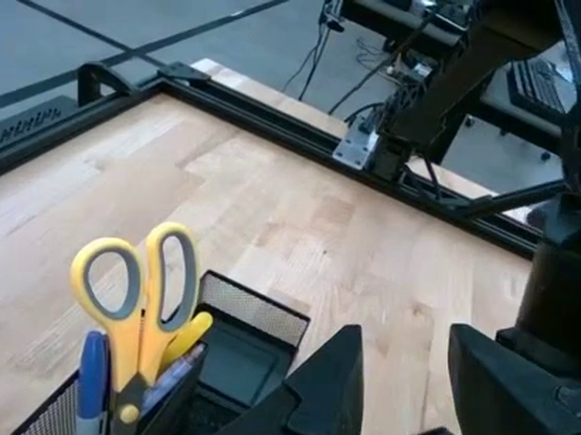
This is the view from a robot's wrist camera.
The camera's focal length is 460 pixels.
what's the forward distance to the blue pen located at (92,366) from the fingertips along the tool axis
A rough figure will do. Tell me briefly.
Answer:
11 cm along the approach axis.
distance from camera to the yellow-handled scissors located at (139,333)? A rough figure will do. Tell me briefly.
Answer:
About 27 cm from the camera.
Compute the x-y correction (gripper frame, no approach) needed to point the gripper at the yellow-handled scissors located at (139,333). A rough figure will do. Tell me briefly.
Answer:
You'd move 14 cm left and 8 cm down.
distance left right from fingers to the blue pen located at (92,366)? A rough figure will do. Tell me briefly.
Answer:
Roughly 15 cm left.
